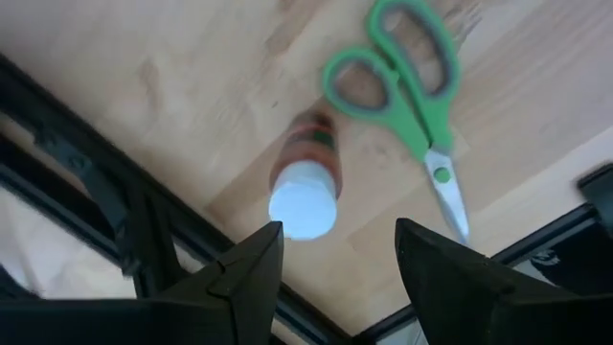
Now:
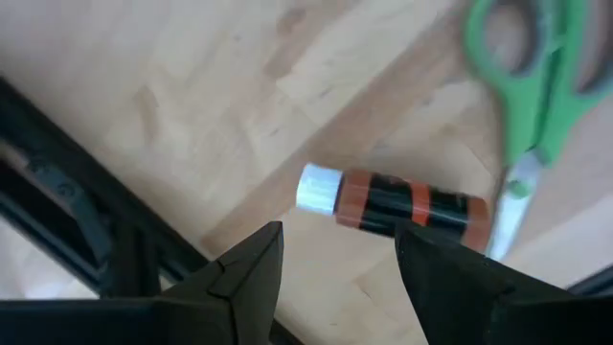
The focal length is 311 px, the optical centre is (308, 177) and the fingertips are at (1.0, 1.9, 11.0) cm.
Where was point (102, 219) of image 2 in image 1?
[114, 188]
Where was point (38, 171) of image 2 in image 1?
[47, 143]
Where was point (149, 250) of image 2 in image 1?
[160, 215]
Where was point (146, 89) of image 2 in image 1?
[148, 64]
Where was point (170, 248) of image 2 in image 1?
[177, 214]
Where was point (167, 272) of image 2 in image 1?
[175, 237]
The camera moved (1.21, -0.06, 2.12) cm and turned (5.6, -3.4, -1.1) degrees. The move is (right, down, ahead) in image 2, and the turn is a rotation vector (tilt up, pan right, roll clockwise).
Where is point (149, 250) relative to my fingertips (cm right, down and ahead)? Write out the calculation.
Same point in image 1: (160, 215)
Lens distortion: small
Without the rotation = (160, 215) rotated by (-5.6, 3.4, 1.1) degrees = (179, 242)
Shift in x = 179 − 149 = 30 px
Pixels from centre = 179 − 308 = -129 px
Depth = (focal length × move right − pixels from centre × move ahead) / shift = (311 × 1.21 − (-129) × 2.12) / 30 = (376.31 − (-273.48)) / 30 = 649.79 / 30 = 21.7 cm
Right of the camera = (x − centre x) × depth / focal length = (149 − 308) × 21.7 / 311 = -11.1 cm
Down from the camera = (y − centre y) × depth / focal length = (250 − 177) × 21.7 / 311 = 5.1 cm
From the fingertips = (right, down, depth) − fingertips = (-11.1, 5.1, 21.7) − (1.0, 1.9, 11.0) = (-12.1, 3.2, 10.7) cm
Between the fingers? no
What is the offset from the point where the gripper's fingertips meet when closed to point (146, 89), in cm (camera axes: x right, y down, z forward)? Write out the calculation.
Same point in image 1: (148, 64)
Lens distortion: small
Without the rotation = (148, 64) rotated by (-5.6, 3.4, 1.1) degrees = (177, 97)
Shift in x = 177 − 146 = 31 px
Pixels from centre = 177 − 308 = -131 px
Depth = (focal length × move right − pixels from centre × move ahead) / shift = (311 × 1.21 − (-131) × 2.12) / 31 = (376.31 − (-277.72)) / 31 = 654.03 / 31 = 21.1 cm
Right of the camera = (x − centre x) × depth / focal length = (146 − 308) × 21.1 / 311 = -11.0 cm
Down from the camera = (y − centre y) × depth / focal length = (89 − 177) × 21.1 / 311 = -6.0 cm
From the fingertips = (right, down, depth) − fingertips = (-11.0, -6.0, 21.1) − (1.0, 1.9, 11.0) = (-12.0, -7.9, 10.1) cm
Between the fingers? no
